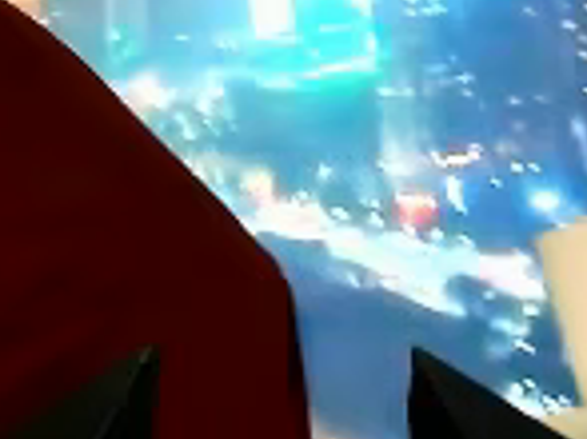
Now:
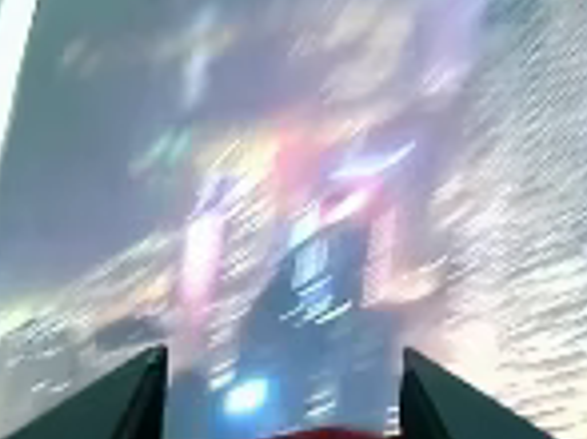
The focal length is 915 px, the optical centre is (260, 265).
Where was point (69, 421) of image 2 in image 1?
on the gripper
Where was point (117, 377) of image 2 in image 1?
on the gripper
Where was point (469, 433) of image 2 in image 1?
on the gripper
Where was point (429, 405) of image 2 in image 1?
on the gripper
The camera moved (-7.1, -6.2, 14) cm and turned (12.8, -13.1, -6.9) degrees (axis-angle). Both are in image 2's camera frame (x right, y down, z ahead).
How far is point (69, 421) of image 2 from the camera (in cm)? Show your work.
Match in image 1: it moves with the camera, so can't triangulate
Depth ≈ 13.1 cm
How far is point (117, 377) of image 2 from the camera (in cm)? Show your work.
Match in image 1: it moves with the camera, so can't triangulate
Depth ≈ 15.0 cm
